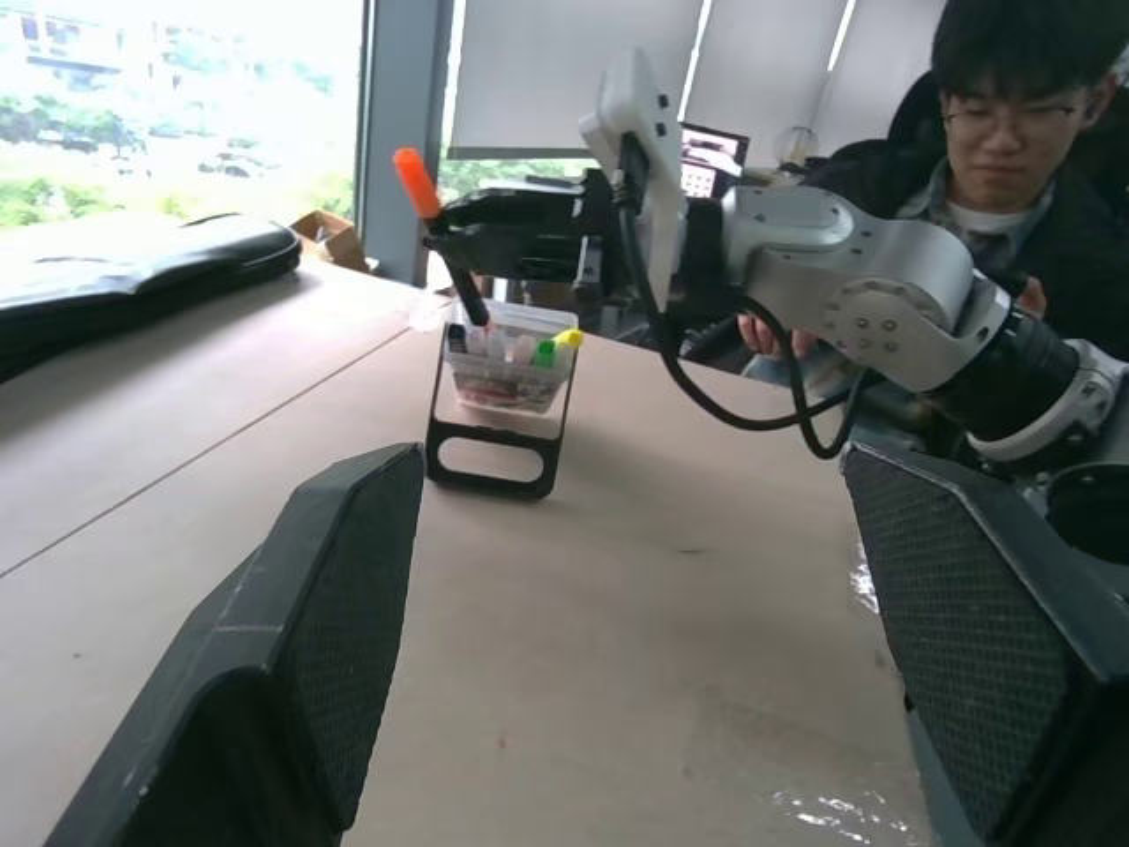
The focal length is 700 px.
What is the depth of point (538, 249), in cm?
33.1
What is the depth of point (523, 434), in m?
0.398
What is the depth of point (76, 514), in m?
0.326
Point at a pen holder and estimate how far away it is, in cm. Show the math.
Location: (507, 397)
Edges: (434, 387), (567, 409)
Apparent size = sqrt((567 - 434)^2 + (409 - 387)^2) = 135 px
Actual size ≈ 8.0 cm
Depth = focal length * actual size / apparent size = 700 * 8.0 / 135 = 41.5 cm
